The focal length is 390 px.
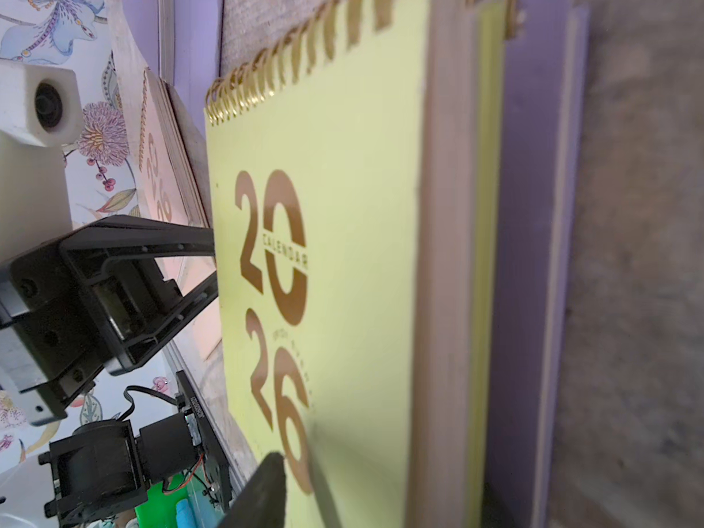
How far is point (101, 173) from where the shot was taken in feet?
2.092

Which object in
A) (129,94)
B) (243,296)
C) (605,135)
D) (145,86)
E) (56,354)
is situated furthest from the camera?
(129,94)

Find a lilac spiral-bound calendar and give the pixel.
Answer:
[529,228]

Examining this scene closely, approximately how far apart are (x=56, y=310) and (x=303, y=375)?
13.6 cm

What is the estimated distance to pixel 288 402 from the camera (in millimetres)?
113

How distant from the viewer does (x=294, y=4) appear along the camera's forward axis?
0.138 meters

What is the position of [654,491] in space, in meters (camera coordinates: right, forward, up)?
(0.055, 0.068, -0.039)

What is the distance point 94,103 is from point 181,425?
18.60 inches

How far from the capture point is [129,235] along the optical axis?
0.613 ft

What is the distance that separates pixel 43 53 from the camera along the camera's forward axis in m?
0.566

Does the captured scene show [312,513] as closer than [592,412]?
No

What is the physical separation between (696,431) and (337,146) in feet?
0.247

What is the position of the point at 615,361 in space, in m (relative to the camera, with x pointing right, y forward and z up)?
(0.049, 0.070, -0.017)

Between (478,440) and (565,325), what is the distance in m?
0.029

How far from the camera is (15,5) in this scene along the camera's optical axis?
1.765 ft

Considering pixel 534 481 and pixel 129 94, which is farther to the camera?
pixel 129 94

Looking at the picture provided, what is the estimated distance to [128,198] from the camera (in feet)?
2.183

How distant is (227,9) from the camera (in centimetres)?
18.9
